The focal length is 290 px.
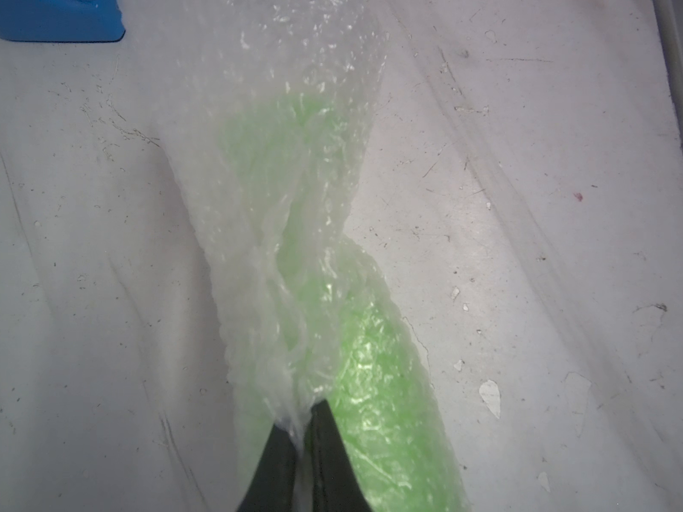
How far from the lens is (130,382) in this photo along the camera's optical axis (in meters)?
0.17

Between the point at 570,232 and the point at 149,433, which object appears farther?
the point at 570,232

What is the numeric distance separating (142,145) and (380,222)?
177 mm

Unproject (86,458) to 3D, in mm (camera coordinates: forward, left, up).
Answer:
(160, 156, -116)

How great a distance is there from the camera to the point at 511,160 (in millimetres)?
201

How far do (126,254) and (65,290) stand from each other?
0.05 m

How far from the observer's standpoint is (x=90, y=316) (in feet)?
0.57

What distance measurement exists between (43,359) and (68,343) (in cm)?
1.8

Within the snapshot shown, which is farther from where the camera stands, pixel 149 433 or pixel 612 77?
pixel 612 77

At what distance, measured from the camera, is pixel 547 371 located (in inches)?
7.12

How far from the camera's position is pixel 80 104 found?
195mm

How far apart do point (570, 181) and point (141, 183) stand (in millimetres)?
286

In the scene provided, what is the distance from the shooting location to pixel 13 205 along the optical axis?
181mm

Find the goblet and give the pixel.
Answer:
(371,363)

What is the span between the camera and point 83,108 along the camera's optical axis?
195 millimetres

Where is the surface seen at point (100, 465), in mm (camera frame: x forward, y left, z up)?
(160, 146, -119)

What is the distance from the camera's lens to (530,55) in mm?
214
